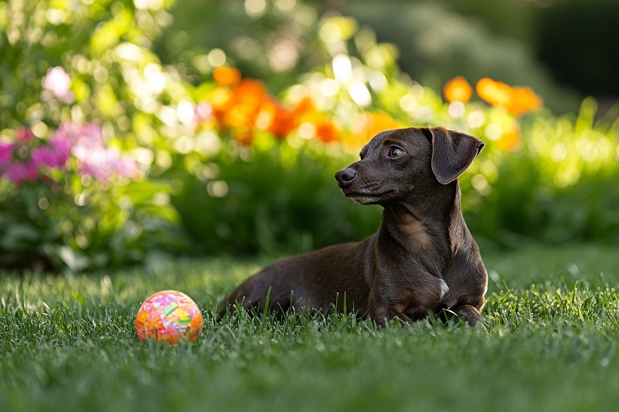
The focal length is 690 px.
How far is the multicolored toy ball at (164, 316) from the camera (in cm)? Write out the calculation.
Edge pixels: (135, 318), (202, 318)
True size ≈ 27.2 cm
Size in the image = 202 - 135 = 67 px
Distance = focal length × true size / size in the image = 690 × 27.2 / 67 = 280.1 cm
